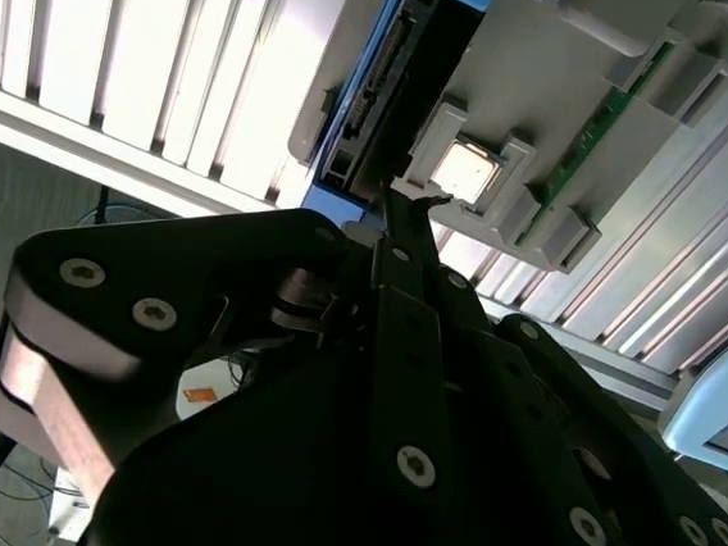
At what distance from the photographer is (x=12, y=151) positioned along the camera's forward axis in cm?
119.8

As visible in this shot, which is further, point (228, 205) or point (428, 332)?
point (228, 205)

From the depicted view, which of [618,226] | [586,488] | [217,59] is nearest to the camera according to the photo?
[586,488]

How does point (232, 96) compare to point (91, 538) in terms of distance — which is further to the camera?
point (232, 96)

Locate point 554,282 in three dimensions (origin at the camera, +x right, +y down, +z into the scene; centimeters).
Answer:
(13.9, 0.7, 37.2)

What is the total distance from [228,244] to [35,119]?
297 mm

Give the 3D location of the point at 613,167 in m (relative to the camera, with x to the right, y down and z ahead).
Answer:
(0.155, -0.066, 0.315)

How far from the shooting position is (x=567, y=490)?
0.07m

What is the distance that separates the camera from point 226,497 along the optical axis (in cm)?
5.9

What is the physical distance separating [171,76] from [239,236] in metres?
0.24

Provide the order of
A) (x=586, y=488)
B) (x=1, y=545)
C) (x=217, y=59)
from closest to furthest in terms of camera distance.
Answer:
(x=586, y=488) → (x=217, y=59) → (x=1, y=545)

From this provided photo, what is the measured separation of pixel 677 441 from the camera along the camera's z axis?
1.322 feet

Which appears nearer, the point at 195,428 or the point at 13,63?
the point at 195,428

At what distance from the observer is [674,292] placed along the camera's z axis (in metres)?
0.38

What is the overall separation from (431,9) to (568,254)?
232mm

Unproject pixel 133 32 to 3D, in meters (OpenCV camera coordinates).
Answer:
(-0.132, -0.138, 0.283)

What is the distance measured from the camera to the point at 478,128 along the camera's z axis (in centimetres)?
30.3

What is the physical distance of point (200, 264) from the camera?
0.298 feet

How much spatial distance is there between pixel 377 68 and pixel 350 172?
0.109ft

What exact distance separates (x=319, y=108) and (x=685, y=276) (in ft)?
0.93

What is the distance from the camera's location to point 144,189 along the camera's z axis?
338 millimetres

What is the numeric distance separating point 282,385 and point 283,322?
0.04 meters

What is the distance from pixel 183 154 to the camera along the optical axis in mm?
325
